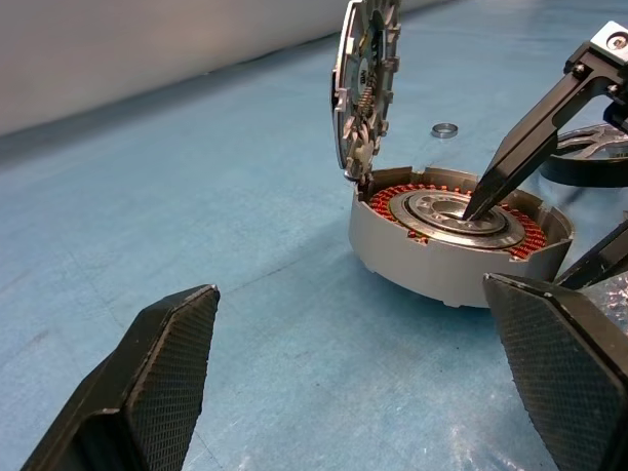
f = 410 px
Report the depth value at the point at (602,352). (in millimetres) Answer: about 64 mm
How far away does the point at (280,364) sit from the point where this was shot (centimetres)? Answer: about 17.4 cm
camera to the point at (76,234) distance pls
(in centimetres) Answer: about 27.4 cm
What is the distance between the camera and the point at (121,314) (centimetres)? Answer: about 20.9 cm
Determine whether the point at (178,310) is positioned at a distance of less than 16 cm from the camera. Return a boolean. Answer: true
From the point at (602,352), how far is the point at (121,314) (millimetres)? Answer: about 207 mm
